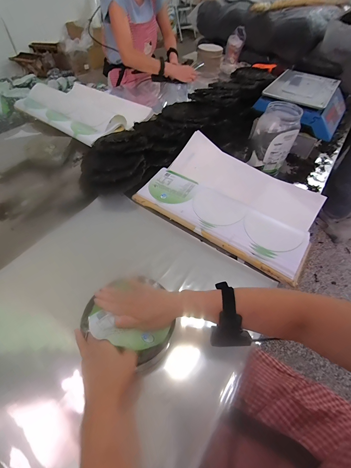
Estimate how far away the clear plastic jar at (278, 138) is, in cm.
76.3
